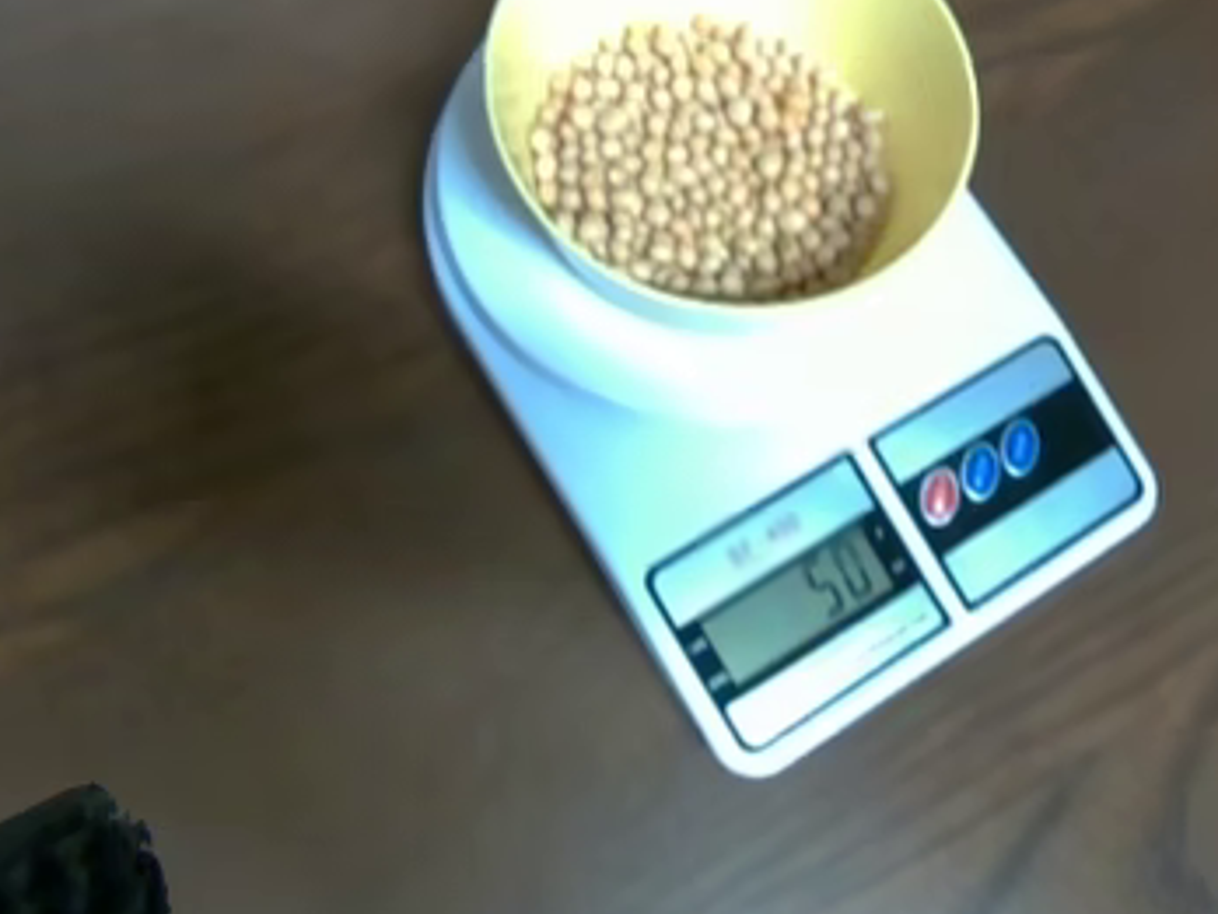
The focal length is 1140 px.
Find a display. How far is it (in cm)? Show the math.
Pixel: (817, 593)
Edge pixels: (719, 654), (876, 555)
Span in pixels = √((876 - 719)² + (654 - 555)²) = 186 px
Physical span ≈ 5.1 cm
Depth = focal length · physical span / span in pixels = 1140 · 5.1 / 186 = 31.3 cm
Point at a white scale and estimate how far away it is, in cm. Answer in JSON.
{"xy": [841, 481], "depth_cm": 31.2}
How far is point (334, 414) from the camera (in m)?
0.32
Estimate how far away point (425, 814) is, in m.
0.29
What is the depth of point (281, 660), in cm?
30.1
